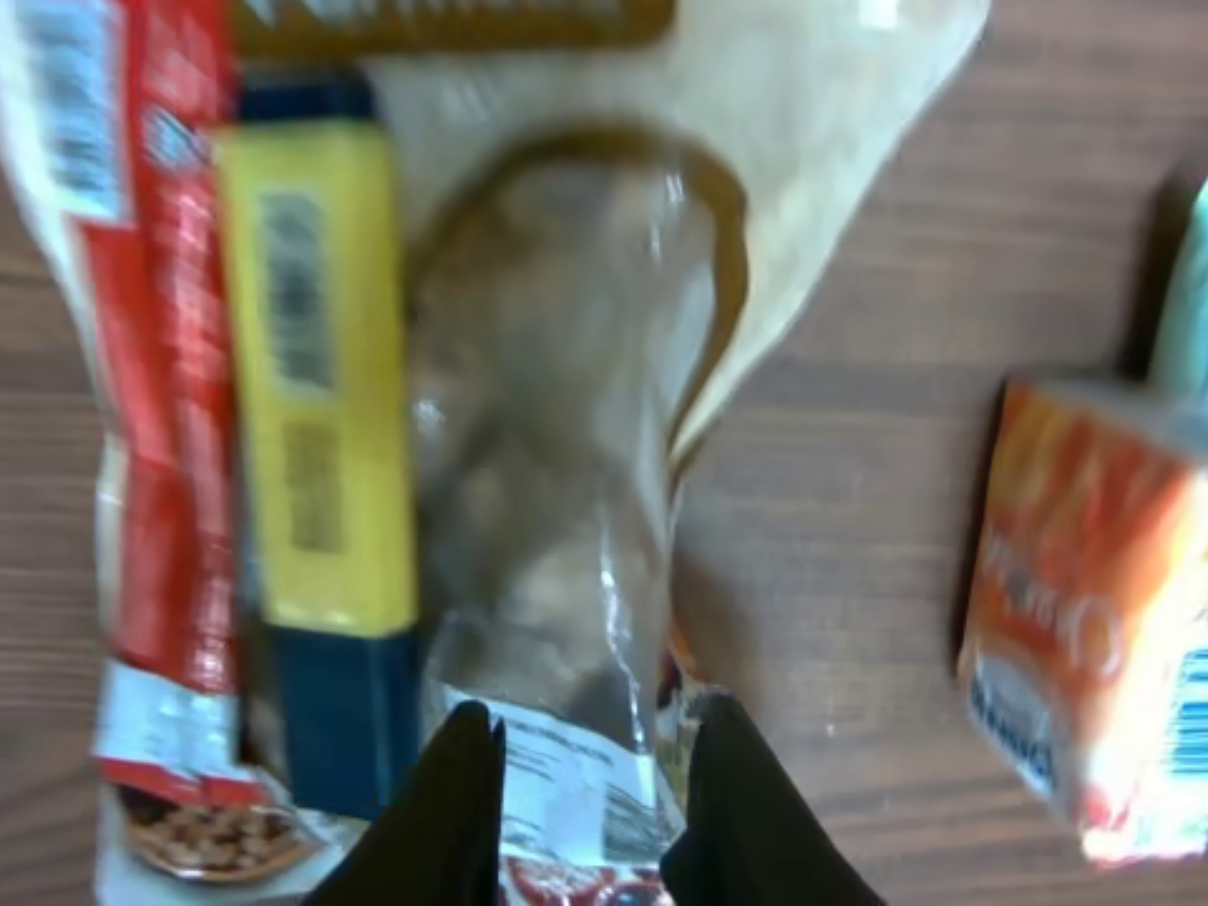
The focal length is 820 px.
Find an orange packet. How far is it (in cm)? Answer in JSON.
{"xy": [1146, 527], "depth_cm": 12.5}
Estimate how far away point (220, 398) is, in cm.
13.2
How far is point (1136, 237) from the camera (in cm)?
15.5
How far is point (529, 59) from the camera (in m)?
0.131
